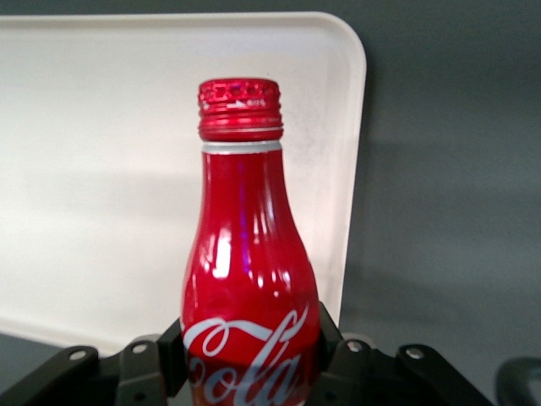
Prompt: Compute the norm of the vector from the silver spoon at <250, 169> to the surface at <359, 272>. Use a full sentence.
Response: I don't see a silver spoon.

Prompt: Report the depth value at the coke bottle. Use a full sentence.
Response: The coke bottle is at a depth of 96 mm.

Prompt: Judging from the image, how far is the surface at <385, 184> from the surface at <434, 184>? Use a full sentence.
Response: As the crow flies, the surface at <385, 184> to the surface at <434, 184> is 32 mm.

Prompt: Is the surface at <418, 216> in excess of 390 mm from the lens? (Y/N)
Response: N

